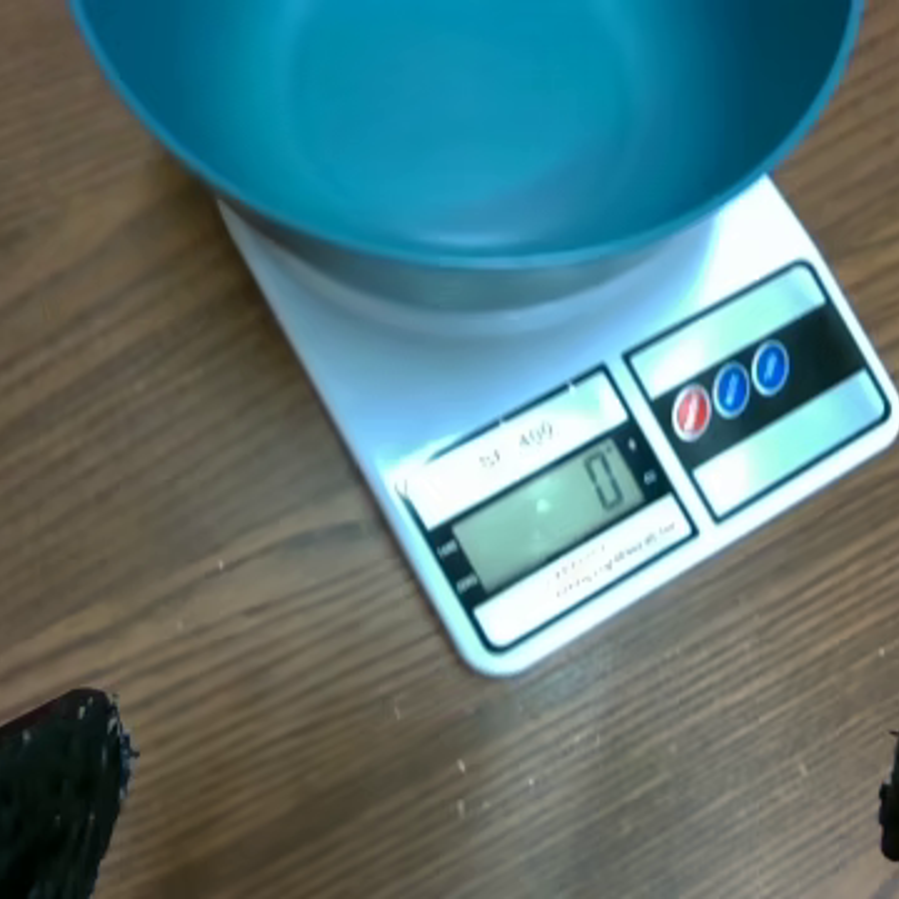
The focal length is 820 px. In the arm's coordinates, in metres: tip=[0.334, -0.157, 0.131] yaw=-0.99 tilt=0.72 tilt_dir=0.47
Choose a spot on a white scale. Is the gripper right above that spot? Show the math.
White scale: pixel (588, 433)
Going straight down, the gripper lands at: (467, 698)
Gap right in the picture ≈ 0.031 m
Gap up in the picture ≈ 0.072 m
Picture right, in the arm's axes = (cos(yaw), sin(yaw)) = (cos(-0.99), sin(-0.99)) = (0.549, -0.836)
Picture up, in the arm's axes = (-sin(yaw), cos(yaw)) = (0.836, 0.549)
Move = gap right · picture right + gap up · picture up = 0.031 · (0.549, -0.836) + 0.072 · (0.836, 0.549) = (0.077, 0.014) m
New position = tip + move = (0.334, -0.157) + (0.077, 0.014) = (0.411, -0.143) m
Distance to move = √(0.077² + 0.014²) = 0.078 m
Lined up (within 0.02 m)? 0.078 ≥ 0.02, so no
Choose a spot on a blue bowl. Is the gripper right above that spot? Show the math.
Blue bowl: pixel (433, 133)
Going straight down, the gripper lands at: (467, 698)
Gap right in the picture ≈ -0.016 m
Gap up in the picture ≈ 0.151 m
Picture right, in the arm's axes = (cos(yaw), sin(yaw)) = (cos(-0.99), sin(-0.99)) = (0.549, -0.836)
Picture up, in the arm's axes = (-sin(yaw), cos(yaw)) = (0.836, 0.549)
Move = gap right · picture right + gap up · picture up = -0.016 · (0.549, -0.836) + 0.151 · (0.836, 0.549) = (0.117, 0.096) m
New position = tip + move = (0.334, -0.157) + (0.117, 0.096) = (0.451, -0.061) m
Distance to move = √(0.117² + 0.096²) = 0.151 m
Lined up (within 0.02 m)? 0.151 ≥ 0.02, so no
